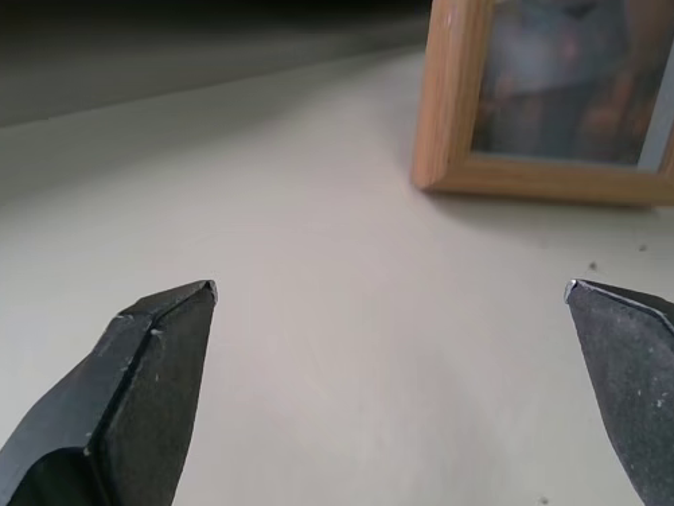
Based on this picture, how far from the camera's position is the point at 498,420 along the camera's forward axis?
0.153 metres

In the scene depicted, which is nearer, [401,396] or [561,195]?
[401,396]

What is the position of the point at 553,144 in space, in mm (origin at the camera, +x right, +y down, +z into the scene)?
(92, -46, 223)

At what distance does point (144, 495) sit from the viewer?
6.9 centimetres

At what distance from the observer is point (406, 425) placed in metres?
0.149

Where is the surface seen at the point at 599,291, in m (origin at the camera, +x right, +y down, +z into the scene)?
(0.046, 0.007, 0.092)

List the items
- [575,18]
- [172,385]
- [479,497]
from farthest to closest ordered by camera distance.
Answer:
[575,18]
[479,497]
[172,385]

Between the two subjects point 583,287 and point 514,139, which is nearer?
point 583,287

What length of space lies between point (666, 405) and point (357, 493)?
0.085 meters

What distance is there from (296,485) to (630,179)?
191mm

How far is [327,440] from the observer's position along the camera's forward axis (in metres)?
0.141

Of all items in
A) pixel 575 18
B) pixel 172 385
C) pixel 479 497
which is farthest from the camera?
pixel 575 18

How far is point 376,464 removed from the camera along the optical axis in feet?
0.459

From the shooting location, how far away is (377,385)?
157 millimetres

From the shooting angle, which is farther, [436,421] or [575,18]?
[575,18]

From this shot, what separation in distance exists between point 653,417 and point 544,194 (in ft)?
0.554

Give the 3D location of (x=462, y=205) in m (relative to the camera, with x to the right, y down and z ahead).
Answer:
(0.054, -0.020, 0.228)

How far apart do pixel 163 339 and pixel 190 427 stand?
0.066 ft

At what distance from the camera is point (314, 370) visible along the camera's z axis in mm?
157

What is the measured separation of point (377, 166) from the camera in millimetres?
240

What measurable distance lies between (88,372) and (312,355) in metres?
0.097

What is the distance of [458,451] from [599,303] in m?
0.072

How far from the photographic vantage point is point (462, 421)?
152 mm
